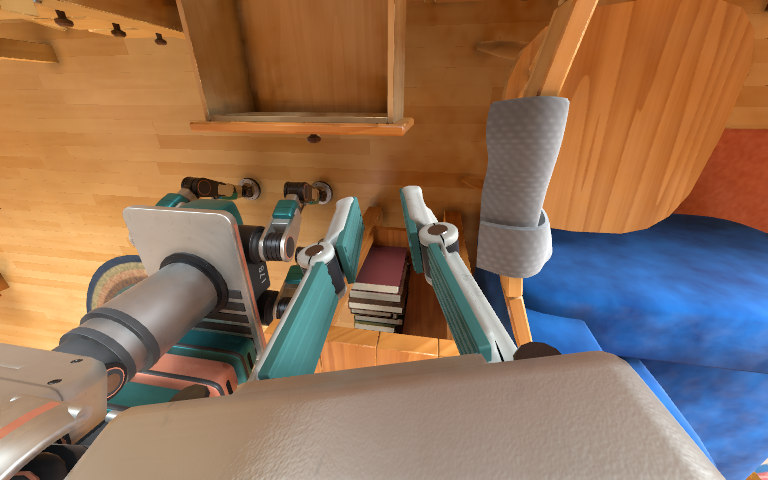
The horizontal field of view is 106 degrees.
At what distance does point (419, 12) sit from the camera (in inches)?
35.24

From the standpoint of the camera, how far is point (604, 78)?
0.531 metres

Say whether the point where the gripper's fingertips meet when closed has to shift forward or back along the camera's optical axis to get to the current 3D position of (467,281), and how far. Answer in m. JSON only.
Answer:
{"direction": "back", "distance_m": 0.068}

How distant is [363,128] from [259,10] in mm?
401

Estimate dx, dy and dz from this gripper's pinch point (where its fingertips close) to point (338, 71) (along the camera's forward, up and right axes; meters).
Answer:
(0.493, 0.376, -0.103)

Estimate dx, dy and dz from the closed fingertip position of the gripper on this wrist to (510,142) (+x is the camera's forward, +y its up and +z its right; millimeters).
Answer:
(64, 69, 105)

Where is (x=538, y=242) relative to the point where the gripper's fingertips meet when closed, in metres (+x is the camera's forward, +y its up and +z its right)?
(0.088, -0.013, 0.140)

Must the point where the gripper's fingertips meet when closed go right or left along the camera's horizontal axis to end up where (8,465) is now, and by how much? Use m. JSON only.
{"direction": "left", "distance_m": 0.289}

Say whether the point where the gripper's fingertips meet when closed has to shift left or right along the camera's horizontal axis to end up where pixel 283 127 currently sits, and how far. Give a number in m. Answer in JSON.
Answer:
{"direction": "left", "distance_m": 0.190}

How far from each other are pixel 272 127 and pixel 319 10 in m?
0.294

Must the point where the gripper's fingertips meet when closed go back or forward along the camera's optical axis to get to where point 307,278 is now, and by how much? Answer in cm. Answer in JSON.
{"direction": "back", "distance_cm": 5.7}

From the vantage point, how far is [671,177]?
58.2 centimetres

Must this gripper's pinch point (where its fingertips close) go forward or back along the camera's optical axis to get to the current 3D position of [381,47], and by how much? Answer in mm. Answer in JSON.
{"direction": "forward", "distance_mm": 459}

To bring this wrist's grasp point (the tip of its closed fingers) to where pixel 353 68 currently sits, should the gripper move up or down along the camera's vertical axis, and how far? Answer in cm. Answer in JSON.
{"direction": "up", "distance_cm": 37.9}

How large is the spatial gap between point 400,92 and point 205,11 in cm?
40.5

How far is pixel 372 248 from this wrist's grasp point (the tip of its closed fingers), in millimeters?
855

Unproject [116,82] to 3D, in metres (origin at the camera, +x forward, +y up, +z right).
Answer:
(1.154, 0.628, -1.066)

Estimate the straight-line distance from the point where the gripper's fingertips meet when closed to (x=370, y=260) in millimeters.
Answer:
783

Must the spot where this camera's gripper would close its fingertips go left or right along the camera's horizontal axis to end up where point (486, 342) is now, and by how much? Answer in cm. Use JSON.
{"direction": "right", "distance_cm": 2.8}

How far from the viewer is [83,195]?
143.3cm
